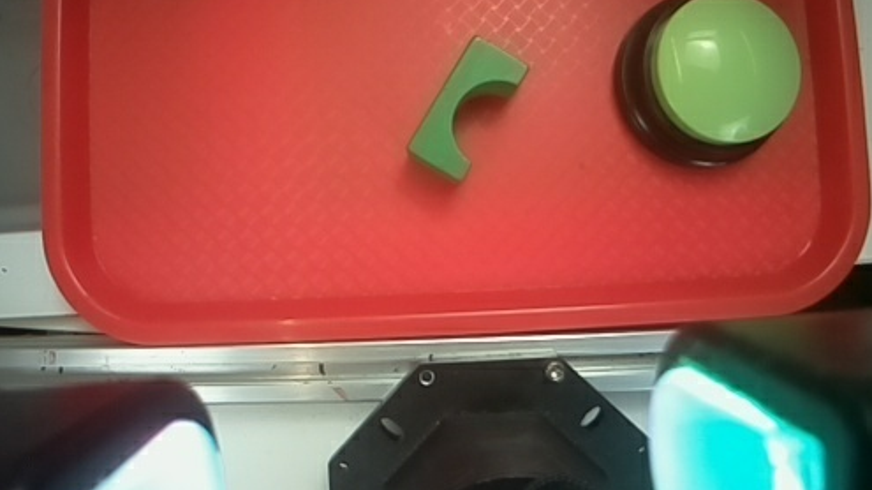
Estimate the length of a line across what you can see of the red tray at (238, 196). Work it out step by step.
Physical span: about 39.1 cm
Opposite edges: (44, 60), (857, 60)
Span in the image = 857 - 44 = 813 px
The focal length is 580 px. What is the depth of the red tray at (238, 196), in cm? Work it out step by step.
Depth = focal length * physical span / span in the image = 580 * 39.1 / 813 = 27.9 cm
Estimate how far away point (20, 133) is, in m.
0.295
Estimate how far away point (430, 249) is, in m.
0.277
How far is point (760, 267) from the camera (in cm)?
28.3
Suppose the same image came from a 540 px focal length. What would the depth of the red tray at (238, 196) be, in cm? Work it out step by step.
Depth = focal length * physical span / span in the image = 540 * 39.1 / 813 = 26.0 cm
